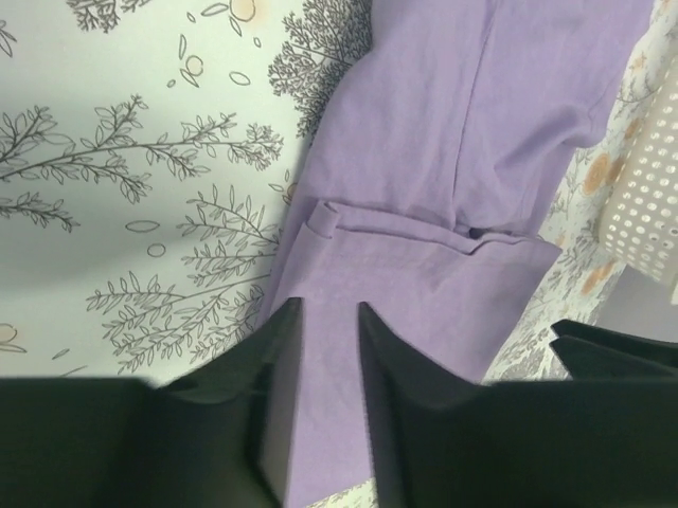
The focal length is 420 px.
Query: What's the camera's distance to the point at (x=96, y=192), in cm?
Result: The point at (x=96, y=192) sits about 13.5 cm away.
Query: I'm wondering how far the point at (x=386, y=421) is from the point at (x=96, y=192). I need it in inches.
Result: Around 4.7 in, point to point.
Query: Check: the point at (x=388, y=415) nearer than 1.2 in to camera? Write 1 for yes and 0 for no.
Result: 0
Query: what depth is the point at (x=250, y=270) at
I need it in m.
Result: 0.186 m.
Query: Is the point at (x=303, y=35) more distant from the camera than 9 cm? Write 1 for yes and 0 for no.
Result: 1
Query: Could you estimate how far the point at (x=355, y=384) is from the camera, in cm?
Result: It's about 26.1 cm away.
